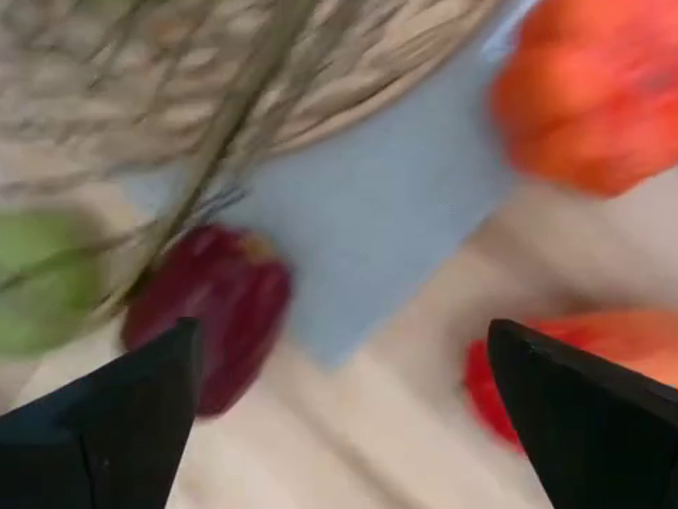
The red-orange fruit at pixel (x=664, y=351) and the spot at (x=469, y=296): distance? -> The red-orange fruit at pixel (x=664, y=351) and the spot at (x=469, y=296) are 7.7 cm apart.
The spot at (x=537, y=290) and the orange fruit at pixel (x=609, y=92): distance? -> The spot at (x=537, y=290) and the orange fruit at pixel (x=609, y=92) are 9.8 cm apart.
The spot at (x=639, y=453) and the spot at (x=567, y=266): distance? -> The spot at (x=639, y=453) and the spot at (x=567, y=266) are 16.4 cm apart.
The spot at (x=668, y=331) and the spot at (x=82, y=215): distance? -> The spot at (x=668, y=331) and the spot at (x=82, y=215) are 27.6 cm apart.
